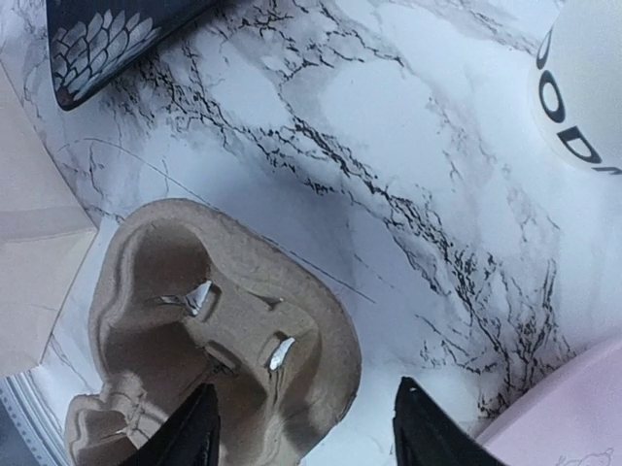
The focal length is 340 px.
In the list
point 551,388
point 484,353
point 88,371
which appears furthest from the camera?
point 88,371

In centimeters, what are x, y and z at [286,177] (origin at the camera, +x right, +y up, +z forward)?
(-0.7, 2.3, 14.0)

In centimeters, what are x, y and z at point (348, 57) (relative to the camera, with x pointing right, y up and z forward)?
(1.9, 7.4, 13.0)

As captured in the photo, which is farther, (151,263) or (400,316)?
(400,316)

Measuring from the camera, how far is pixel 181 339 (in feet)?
0.48

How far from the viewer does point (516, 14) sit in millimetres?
109

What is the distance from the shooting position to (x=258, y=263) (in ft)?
0.32

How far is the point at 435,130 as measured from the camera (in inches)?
4.89

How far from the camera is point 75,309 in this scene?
180 millimetres

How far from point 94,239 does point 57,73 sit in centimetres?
10.1

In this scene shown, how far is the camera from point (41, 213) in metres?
0.14

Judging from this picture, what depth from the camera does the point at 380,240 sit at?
0.434 feet

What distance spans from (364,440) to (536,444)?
0.291ft

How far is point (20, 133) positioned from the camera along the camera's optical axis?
0.586ft

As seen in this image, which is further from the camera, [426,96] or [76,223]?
[76,223]

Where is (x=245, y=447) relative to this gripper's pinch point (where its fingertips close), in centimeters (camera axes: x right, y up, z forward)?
(-2.4, -3.3, 1.8)

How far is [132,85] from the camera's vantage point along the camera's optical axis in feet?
0.52

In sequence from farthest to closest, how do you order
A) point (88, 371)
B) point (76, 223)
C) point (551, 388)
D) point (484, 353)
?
point (88, 371)
point (76, 223)
point (484, 353)
point (551, 388)

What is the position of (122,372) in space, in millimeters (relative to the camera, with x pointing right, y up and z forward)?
(-71, -56, 110)

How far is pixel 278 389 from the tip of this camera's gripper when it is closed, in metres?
0.06

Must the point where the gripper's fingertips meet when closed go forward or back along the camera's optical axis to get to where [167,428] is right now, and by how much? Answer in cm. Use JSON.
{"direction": "back", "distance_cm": 2.8}

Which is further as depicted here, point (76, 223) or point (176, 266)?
point (76, 223)

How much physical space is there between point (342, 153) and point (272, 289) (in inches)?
2.57

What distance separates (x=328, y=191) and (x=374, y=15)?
0.08 m

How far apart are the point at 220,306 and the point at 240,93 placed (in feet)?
0.33

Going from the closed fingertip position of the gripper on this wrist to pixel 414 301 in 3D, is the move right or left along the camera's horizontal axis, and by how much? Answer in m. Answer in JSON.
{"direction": "right", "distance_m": 0.044}

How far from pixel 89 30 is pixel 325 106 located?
15.9cm
